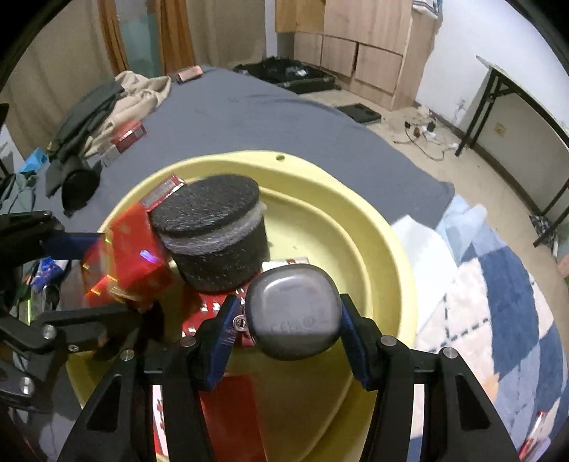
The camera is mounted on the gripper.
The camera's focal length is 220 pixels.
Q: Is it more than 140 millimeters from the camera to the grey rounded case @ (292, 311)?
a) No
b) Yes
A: a) No
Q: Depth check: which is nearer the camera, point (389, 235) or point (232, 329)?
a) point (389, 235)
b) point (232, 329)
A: b) point (232, 329)
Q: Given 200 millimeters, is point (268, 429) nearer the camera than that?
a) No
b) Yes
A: b) Yes
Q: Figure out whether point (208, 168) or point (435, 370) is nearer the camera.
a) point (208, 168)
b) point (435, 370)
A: b) point (435, 370)
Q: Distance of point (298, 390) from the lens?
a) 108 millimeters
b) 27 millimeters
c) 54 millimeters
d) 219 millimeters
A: a) 108 millimeters
